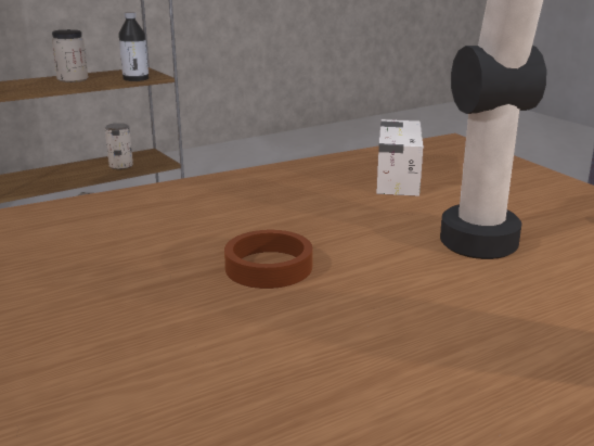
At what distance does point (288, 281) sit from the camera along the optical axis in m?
0.708

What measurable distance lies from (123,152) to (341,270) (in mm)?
1384

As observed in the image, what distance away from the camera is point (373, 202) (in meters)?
0.922

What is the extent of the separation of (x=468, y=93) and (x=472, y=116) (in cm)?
3.1

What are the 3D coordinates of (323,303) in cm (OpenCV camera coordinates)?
(2.7, 7.9, 67.7)

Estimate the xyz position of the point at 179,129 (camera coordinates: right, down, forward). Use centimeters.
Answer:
(-33.8, -27.0, 200.5)

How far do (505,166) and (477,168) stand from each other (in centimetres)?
3.1

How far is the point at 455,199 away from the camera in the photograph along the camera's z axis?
0.933 metres

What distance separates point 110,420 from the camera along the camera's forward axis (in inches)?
20.62

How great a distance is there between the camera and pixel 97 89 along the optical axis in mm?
1838

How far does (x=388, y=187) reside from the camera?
3.096 ft

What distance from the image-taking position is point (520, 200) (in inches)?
36.60

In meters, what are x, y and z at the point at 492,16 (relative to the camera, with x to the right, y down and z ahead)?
(0.197, -0.208, 0.671)

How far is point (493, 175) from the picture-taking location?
73.9 cm

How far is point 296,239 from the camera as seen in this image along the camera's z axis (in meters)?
0.761
